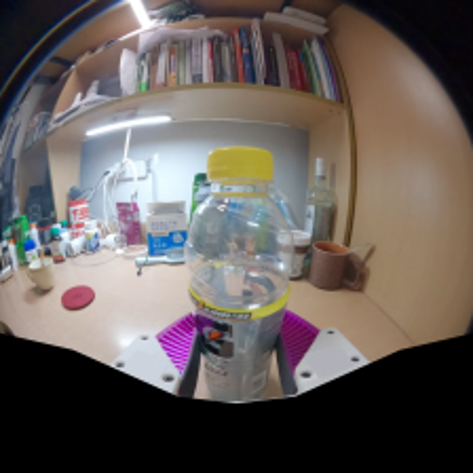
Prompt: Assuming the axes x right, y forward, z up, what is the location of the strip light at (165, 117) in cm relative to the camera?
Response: [-20.5, 41.5, 33.7]

